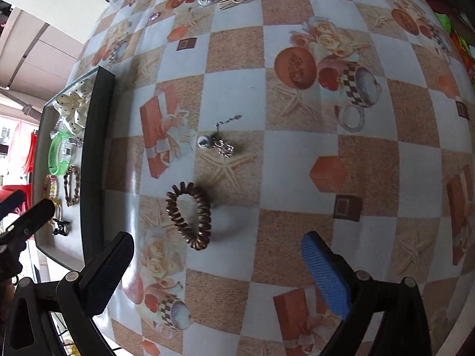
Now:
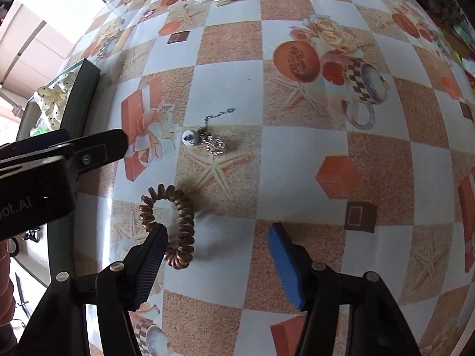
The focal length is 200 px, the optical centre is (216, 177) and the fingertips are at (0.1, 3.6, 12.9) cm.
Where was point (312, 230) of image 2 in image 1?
[305, 218]
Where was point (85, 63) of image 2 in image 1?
[100, 71]
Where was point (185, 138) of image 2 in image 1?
[200, 143]
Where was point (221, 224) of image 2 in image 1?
[232, 213]
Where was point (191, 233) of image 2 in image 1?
[208, 221]
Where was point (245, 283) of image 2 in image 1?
[252, 261]
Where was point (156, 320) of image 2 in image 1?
[179, 295]
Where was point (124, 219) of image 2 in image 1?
[151, 211]
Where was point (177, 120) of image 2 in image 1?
[192, 125]
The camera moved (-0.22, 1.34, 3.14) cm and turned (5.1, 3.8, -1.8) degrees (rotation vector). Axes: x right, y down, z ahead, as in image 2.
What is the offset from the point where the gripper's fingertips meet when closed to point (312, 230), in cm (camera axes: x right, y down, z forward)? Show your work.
In image 1: (305, 218)
Lens distortion: noticeable, but triangulation still works here
With the camera's turn undone = (305, 218) rotated by (-5.1, -3.8, 1.8) degrees = (290, 238)
Parallax in x = 290 - 312 = -22 px
Pixels from centre = 290 - 216 = 74 px
Depth = (focal length × move right - pixels from centre × move ahead) / parallax = (200 × (-0.22) - 74 × 3.14) / (-22) = (-44 - 232.36) / (-22) = -276.36 / (-22) = 12.6 cm
Right of the camera ≈ 6.8 cm
Down from the camera ≈ 3.7 cm
From the fingertips = (right, down, depth) - fingertips = (6.8, 3.7, 12.6) - (0.1, 3.6, 12.9) = (6.7, 0.1, -0.3) cm
Would closing now pinch that exact spot? no
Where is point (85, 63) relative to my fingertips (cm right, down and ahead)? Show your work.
In image 1: (100, 71)
Lens distortion: too large to triangulate
Estimated depth ≈ 18.7 cm
Right of the camera ≈ -17.2 cm
Down from the camera ≈ -15.0 cm
From the fingertips = (right, down, depth) - fingertips = (-17.2, -15.0, 18.7) - (0.1, 3.6, 12.9) = (-17.3, -18.6, 5.8) cm
Would closing now pinch that exact spot? no
